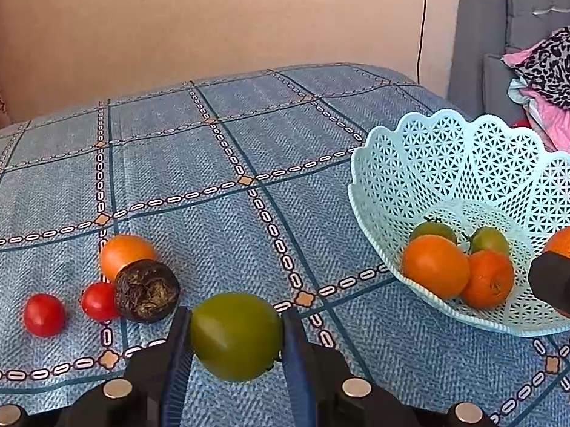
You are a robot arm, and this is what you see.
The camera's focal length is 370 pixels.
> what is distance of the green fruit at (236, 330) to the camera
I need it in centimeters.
10.7 centimeters
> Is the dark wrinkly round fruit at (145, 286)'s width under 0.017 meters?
nope
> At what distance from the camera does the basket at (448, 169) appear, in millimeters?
288 millimeters
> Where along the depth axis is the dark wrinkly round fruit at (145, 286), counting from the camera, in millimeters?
208 millimeters
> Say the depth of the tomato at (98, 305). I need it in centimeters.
21.3 centimeters
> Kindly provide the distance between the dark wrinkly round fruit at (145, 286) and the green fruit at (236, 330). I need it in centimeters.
11.4 centimeters
